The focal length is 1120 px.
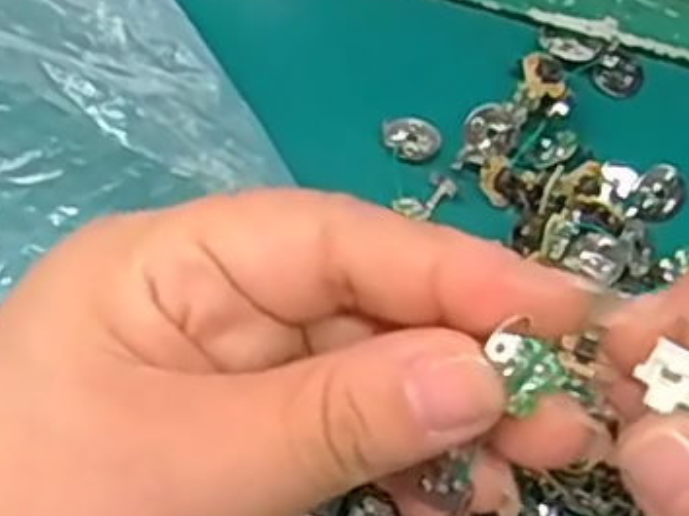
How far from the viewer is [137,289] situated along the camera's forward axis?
0.567ft

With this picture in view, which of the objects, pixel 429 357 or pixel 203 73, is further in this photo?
pixel 203 73

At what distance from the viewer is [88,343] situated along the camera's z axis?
170mm

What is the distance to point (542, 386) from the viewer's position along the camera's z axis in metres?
0.17

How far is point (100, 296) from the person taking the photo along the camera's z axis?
0.569 ft

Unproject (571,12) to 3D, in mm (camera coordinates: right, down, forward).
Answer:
(65, -70, 327)

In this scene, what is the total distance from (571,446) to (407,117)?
15.7 centimetres

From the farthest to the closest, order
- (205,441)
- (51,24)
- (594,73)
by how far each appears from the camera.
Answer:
1. (594,73)
2. (51,24)
3. (205,441)

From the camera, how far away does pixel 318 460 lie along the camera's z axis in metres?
0.17

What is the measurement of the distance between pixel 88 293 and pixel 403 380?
0.05 m

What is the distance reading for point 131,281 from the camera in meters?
0.17

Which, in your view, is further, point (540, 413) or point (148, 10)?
point (148, 10)

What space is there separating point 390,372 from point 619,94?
17.9 cm

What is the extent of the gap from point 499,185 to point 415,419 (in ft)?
0.48

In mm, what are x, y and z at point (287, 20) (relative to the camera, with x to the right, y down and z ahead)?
(-17, -68, 327)

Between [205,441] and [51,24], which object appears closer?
[205,441]

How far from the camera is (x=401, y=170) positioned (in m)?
0.31

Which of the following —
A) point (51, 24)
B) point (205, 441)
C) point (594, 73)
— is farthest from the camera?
point (594, 73)

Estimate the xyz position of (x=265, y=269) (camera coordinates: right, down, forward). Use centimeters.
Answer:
(-1.2, 0.2, 17.6)

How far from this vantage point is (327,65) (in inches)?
12.61

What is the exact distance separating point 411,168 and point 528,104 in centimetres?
3.6

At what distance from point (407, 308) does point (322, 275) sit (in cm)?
1.5

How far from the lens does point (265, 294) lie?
0.18 m
